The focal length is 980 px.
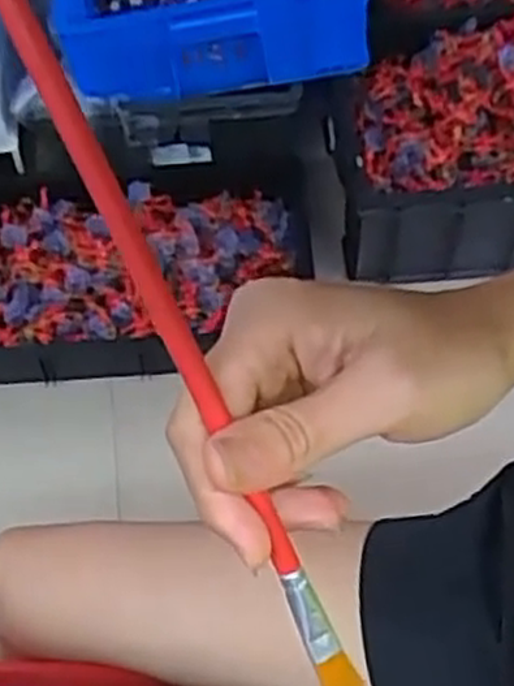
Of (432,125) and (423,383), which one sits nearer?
(423,383)

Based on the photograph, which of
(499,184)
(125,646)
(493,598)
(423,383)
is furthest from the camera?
(499,184)

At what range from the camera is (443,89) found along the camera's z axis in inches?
53.70

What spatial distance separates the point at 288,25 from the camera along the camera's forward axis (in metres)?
1.309

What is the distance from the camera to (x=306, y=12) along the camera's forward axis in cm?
127.9

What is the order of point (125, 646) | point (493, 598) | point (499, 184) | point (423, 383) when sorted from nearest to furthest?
1. point (423, 383)
2. point (493, 598)
3. point (125, 646)
4. point (499, 184)

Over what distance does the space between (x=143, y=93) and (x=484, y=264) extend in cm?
53.5

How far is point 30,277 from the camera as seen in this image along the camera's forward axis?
1316 mm

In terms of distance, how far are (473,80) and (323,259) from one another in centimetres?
40.8

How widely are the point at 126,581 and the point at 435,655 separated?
192 millimetres

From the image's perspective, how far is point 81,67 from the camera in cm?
137.2

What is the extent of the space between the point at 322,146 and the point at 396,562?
3.397ft

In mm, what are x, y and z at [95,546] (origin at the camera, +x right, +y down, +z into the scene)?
(-102, 129, 606)

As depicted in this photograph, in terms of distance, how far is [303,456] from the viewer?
264 millimetres

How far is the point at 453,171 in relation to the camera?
1304 millimetres

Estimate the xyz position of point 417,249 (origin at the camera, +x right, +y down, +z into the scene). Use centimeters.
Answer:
(21.0, -12.2, 131.9)

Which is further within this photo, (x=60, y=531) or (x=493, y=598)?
(x=60, y=531)

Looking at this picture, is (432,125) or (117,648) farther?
(432,125)

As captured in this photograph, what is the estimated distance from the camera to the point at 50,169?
4.989ft

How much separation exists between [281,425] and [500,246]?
1.124 metres

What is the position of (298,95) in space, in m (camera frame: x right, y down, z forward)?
(0.056, -0.335, 1.375)

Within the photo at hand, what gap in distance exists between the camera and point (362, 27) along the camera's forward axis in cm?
134.9

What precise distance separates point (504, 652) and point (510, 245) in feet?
2.932
